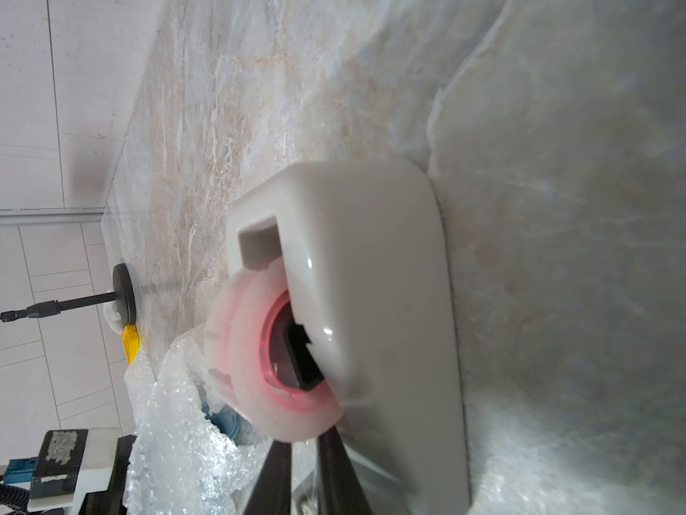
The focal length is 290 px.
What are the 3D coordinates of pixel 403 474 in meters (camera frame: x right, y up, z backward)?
(0.017, -0.059, -0.085)

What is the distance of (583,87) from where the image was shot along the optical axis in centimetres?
7.5

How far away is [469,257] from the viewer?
0.095 m

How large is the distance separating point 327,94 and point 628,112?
9.3 cm

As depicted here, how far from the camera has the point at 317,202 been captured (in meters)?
0.071

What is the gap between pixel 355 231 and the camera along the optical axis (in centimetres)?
7.5

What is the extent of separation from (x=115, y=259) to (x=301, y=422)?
744 mm

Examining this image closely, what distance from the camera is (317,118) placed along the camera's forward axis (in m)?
0.130

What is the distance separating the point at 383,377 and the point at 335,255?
0.112 ft

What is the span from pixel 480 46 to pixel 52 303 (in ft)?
2.213

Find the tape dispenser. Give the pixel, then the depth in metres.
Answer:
[372, 267], 0.077 metres

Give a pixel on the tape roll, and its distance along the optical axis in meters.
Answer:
(245, 357), 0.072 meters

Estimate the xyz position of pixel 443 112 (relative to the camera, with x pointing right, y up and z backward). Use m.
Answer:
(0.030, 0.041, -0.096)

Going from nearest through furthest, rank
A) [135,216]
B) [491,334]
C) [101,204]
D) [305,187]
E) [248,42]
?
1. [305,187]
2. [491,334]
3. [248,42]
4. [135,216]
5. [101,204]

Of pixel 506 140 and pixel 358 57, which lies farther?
pixel 358 57

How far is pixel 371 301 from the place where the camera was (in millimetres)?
76

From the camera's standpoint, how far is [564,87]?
0.078 m

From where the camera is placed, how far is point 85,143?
432 millimetres

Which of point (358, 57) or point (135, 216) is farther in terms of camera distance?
point (135, 216)
